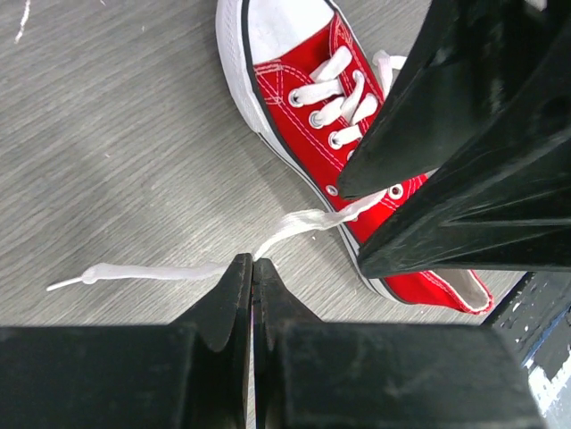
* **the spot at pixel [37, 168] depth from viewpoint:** 0.197 meters.
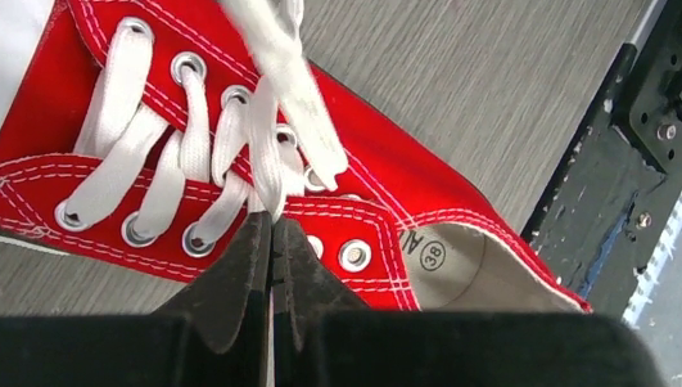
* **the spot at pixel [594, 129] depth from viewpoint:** 0.320 meters.
